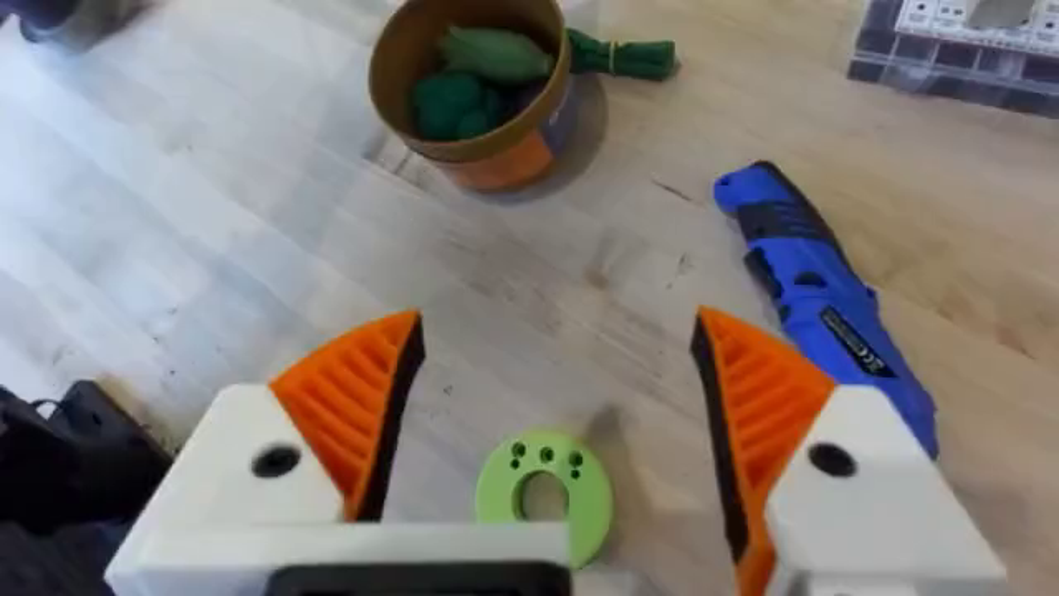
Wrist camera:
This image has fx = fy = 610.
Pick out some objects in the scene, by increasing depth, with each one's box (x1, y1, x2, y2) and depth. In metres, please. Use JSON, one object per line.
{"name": "blue electric screwdriver", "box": [715, 162, 938, 459], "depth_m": 0.347}
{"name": "green plastic ring", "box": [475, 430, 614, 570], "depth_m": 0.372}
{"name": "brown cup", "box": [369, 0, 576, 192], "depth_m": 0.406}
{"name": "green toy vegetable", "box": [440, 26, 554, 84], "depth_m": 0.421}
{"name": "green toy vegetable", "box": [412, 71, 503, 141], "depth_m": 0.425}
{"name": "green toy vegetable", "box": [568, 28, 677, 79], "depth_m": 0.449}

